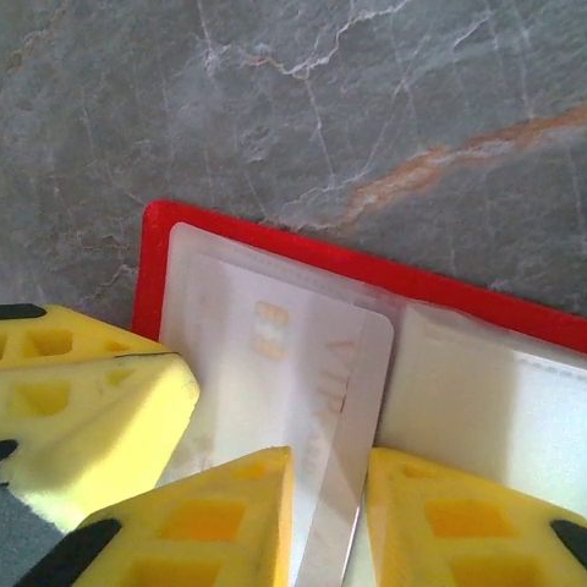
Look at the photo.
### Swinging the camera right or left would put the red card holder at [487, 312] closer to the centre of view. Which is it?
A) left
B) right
B

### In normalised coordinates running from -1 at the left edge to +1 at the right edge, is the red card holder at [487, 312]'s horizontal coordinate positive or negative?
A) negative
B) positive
B

